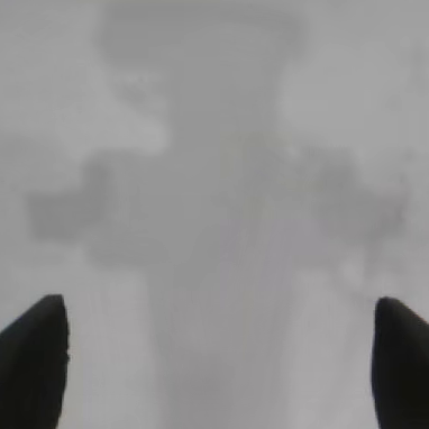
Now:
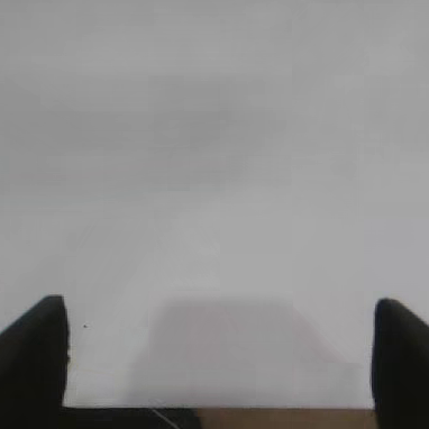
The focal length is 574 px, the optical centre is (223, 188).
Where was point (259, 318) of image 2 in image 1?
out of view
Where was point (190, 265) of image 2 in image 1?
out of view
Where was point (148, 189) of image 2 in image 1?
out of view
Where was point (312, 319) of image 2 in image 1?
out of view
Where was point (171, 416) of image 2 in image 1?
out of view
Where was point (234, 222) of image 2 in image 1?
out of view
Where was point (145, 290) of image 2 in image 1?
out of view
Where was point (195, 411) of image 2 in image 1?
out of view
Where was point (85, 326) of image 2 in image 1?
out of view
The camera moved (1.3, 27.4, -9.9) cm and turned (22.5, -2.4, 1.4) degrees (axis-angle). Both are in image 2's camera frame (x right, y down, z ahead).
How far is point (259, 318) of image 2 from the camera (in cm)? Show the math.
Same point in image 1: out of view, so can't triangulate
Depth by eye: about 30.6 cm
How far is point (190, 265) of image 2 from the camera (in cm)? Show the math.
Same point in image 1: out of view, so can't triangulate
Depth by eye: about 31.4 cm
